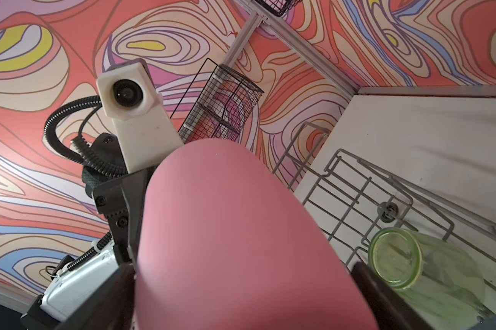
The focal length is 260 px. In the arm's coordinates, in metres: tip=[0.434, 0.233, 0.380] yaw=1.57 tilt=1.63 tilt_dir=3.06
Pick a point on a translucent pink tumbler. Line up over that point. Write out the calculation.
Translucent pink tumbler: pixel (245, 290)
Going straight down, the gripper lands at: (234, 276)
Offset right in the image ~ 0.021 m
Offset up in the image ~ -0.024 m
Image right, in the arm's axes = (cos(yaw), sin(yaw)) = (cos(1.57), sin(1.57)) = (0.001, 1.000)
Image up, in the arm's axes = (-sin(yaw), cos(yaw)) = (-1.000, 0.001)
Move = offset right * image right + offset up * image up = 0.021 * (0.001, 1.000) + (-0.024) * (-1.000, 0.001) = (0.024, 0.021) m
New position = tip + move = (0.434, 0.233) + (0.024, 0.021) = (0.458, 0.254) m
Distance to move = sqrt(0.024**2 + 0.021**2) = 0.032 m
Lined up to begin with (within 0.02 m)? 0.032 >= 0.02, so no
